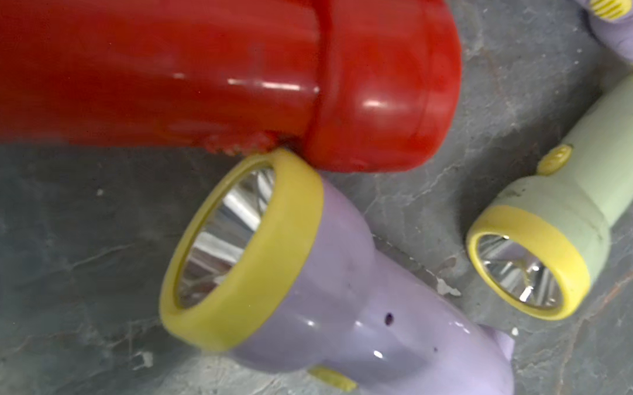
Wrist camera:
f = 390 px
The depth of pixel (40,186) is 100 mm.
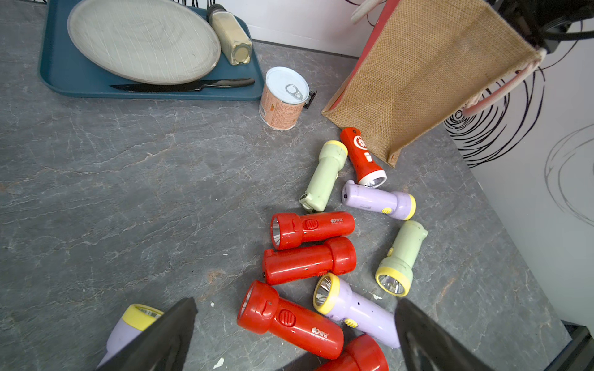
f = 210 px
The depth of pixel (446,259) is 383 mm.
